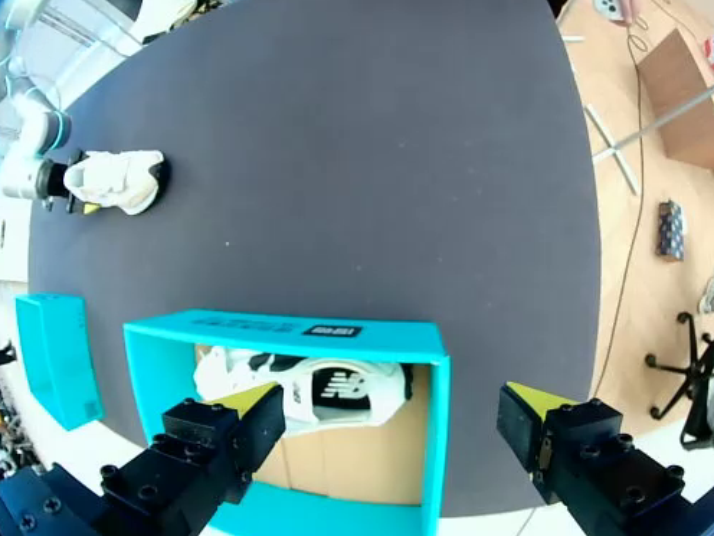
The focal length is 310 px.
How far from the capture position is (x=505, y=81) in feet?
1.107

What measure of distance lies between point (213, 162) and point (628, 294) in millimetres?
1481

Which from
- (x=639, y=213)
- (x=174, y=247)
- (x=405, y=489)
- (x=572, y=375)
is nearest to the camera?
(x=572, y=375)

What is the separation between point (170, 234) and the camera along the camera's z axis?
0.439 meters

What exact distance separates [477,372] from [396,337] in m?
0.145

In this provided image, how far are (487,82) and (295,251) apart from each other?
0.355 metres

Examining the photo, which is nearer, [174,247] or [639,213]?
[174,247]

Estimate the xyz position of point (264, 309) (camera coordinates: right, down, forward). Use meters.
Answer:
(-0.128, 0.055, 0.403)

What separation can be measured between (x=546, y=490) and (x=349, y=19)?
0.582 metres

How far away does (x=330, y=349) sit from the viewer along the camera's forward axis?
0.800 ft

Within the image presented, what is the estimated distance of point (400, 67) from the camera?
0.367 meters

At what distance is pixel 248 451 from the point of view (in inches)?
3.08

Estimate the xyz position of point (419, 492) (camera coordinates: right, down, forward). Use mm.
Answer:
(82, 332, 355)

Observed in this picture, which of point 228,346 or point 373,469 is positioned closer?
point 228,346

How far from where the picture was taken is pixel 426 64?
14.15 inches

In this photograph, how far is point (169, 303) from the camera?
44.0cm

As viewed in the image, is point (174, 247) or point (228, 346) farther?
point (174, 247)

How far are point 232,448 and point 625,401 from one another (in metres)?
1.619

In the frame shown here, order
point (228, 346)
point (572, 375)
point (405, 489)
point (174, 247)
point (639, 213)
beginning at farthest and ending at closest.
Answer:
point (639, 213), point (174, 247), point (405, 489), point (572, 375), point (228, 346)

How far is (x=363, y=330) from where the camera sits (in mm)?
318

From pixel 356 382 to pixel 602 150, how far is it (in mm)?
1353

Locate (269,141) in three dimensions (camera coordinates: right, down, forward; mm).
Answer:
(-130, -180, 403)

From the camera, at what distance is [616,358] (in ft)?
3.022
